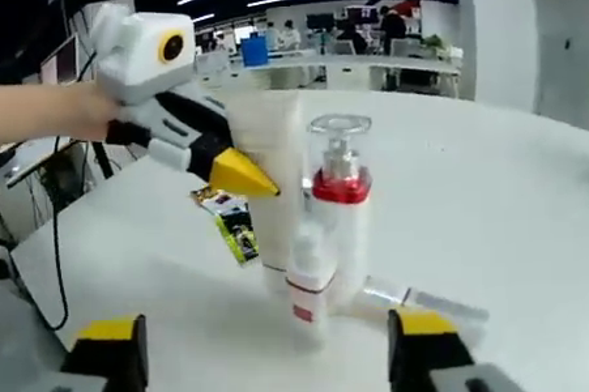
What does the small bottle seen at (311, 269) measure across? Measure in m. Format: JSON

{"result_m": 0.027}

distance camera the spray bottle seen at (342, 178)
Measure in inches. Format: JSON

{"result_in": 6.7}

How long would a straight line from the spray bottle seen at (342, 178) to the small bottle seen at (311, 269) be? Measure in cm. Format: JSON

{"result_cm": 6.1}

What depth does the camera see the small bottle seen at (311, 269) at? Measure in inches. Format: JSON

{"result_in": 6.2}

